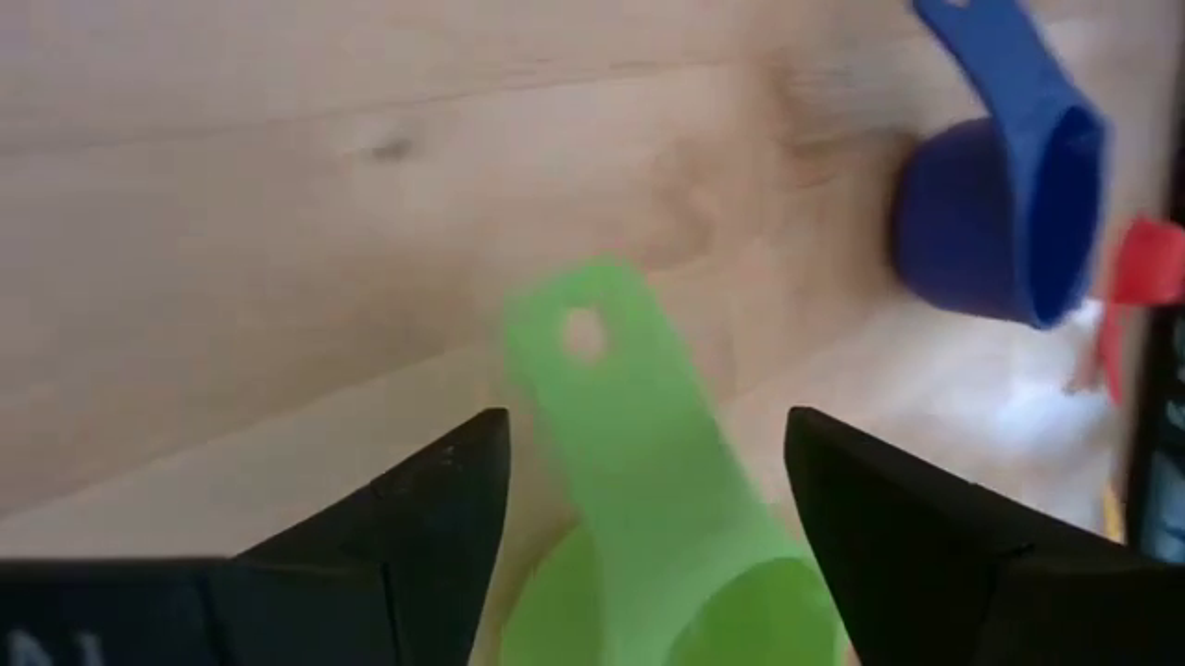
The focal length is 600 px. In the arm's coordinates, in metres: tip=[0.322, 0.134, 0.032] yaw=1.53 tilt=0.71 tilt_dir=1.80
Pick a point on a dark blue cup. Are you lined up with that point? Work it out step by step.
Dark blue cup: pixel (1002, 178)
Spot straight below the gripper: (541, 401)
Offset right in the picture ≈ 0.138 m
Offset up in the picture ≈ 0.054 m
Picture right, in the arm's axes = (cos(yaw), sin(yaw)) = (cos(1.53), sin(1.53)) = (0.041, 0.999)
Picture up, in the arm's axes = (-sin(yaw), cos(yaw)) = (-0.999, 0.041)
Move = offset right × picture right + offset up × picture up = 0.138 × (0.041, 0.999) + 0.054 × (-0.999, 0.041) = (-0.048, 0.140) m
Target = tip + move = (0.322, 0.134) + (-0.048, 0.140) = (0.274, 0.274) m
Length of the move = √((-0.048)² + 0.140²) = 0.148 m
Lined up (within 0.02 m)? 0.148 ≥ 0.02, so no
